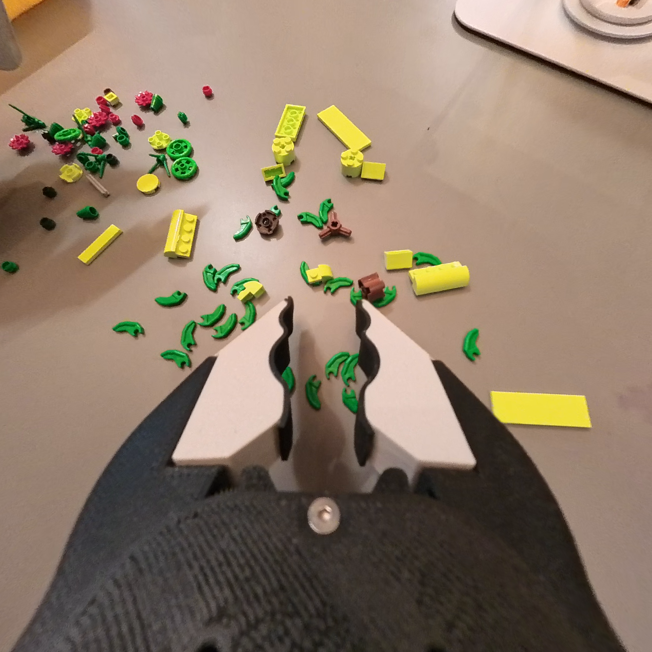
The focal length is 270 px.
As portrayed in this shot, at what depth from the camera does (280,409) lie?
2.94 inches

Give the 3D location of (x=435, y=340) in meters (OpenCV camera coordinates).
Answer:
(0.065, 0.008, 0.162)

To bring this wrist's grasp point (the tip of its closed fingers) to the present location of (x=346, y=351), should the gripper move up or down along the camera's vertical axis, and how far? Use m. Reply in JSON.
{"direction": "down", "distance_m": 0.029}

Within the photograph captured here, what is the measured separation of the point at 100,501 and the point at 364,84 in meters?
0.30

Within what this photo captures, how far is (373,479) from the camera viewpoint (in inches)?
5.62

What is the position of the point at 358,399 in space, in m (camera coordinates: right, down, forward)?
(0.018, 0.041, 0.153)

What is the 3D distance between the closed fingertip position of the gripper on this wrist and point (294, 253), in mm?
50

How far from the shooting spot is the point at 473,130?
0.675ft

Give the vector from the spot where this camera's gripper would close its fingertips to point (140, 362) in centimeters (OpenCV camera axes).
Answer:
(-11.2, 3.6, 1.3)

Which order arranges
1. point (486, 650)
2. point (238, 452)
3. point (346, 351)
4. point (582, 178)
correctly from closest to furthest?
point (486, 650) → point (238, 452) → point (346, 351) → point (582, 178)

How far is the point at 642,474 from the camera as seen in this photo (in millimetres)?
138

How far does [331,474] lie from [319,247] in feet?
0.45

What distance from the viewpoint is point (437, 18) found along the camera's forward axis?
24.3cm

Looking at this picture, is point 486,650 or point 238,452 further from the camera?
point 238,452

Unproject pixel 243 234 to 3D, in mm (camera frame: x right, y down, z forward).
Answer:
(-56, -63, 186)

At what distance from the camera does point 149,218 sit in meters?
0.20

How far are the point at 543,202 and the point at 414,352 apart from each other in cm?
17.4

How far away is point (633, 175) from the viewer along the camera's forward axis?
0.19 m

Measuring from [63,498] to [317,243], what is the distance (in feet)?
0.67

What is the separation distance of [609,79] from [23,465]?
0.47 metres

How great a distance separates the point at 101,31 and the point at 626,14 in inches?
17.70

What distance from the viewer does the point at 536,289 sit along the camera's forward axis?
0.17 m

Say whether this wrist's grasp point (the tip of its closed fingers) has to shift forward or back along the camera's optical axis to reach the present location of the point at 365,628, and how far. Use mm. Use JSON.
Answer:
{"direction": "back", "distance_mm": 114}

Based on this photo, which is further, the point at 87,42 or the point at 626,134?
the point at 87,42

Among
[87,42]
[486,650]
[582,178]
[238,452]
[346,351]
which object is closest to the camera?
[486,650]

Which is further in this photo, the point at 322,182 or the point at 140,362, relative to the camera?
the point at 322,182

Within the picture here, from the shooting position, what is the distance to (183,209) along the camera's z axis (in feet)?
0.65
